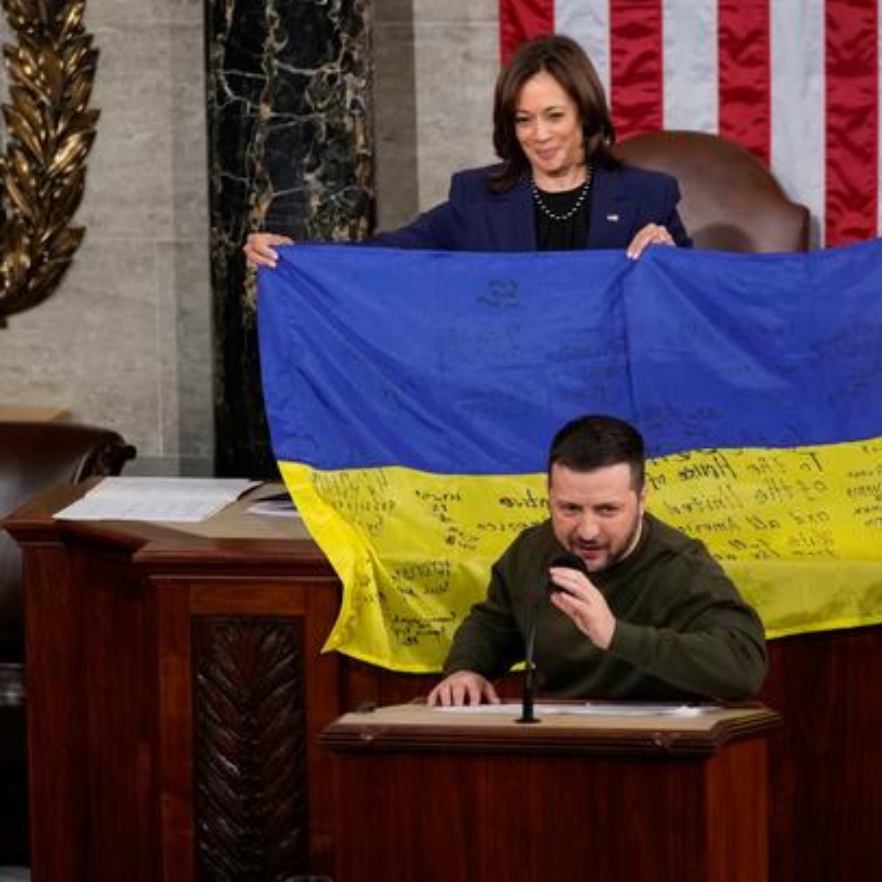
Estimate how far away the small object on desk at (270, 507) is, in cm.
1426.6
